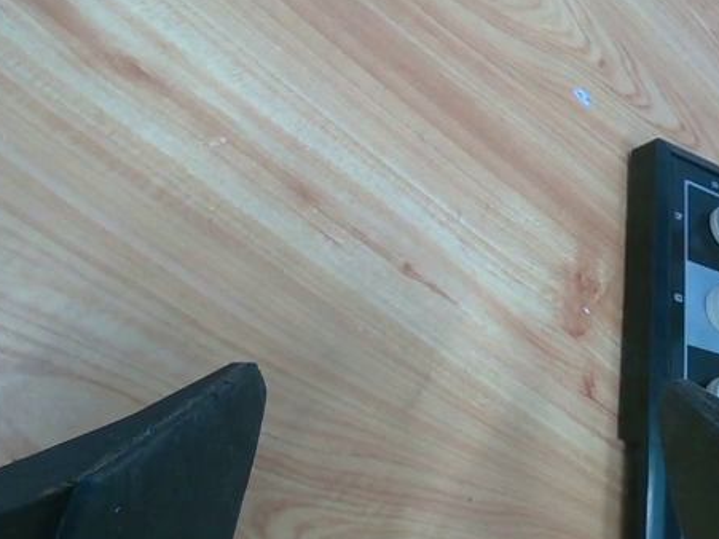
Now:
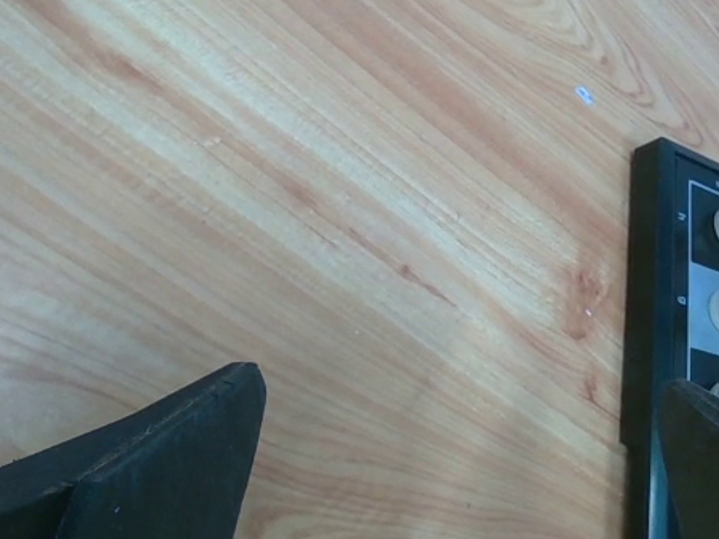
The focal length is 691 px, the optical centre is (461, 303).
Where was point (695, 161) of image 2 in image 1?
[692, 162]
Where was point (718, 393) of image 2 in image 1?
[714, 390]
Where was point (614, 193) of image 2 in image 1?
[612, 193]
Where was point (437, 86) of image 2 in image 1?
[438, 88]
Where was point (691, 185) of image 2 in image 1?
[687, 185]
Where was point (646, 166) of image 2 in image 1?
[643, 167]
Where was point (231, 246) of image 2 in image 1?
[237, 244]
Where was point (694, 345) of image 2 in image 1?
[690, 342]
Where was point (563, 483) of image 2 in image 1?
[562, 478]
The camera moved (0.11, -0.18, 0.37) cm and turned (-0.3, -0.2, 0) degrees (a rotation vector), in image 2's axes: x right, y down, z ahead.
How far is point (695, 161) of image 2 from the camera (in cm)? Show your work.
Same point in image 1: (692, 162)
Lens distortion: small
Corrected for the turn = (692, 162) rotated by (0.3, 0.2, 0) degrees = (695, 158)
Shift in y = 158 - 161 = -3 px, too small to triangulate
Depth ≈ 25.7 cm
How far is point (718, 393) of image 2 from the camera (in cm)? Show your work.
Same point in image 1: (714, 390)
Lens distortion: small
Corrected for the turn = (714, 390) rotated by (0.3, 0.2, 0) degrees = (717, 386)
Shift in y = 386 - 393 = -7 px, too small to triangulate
Depth ≈ 23.5 cm
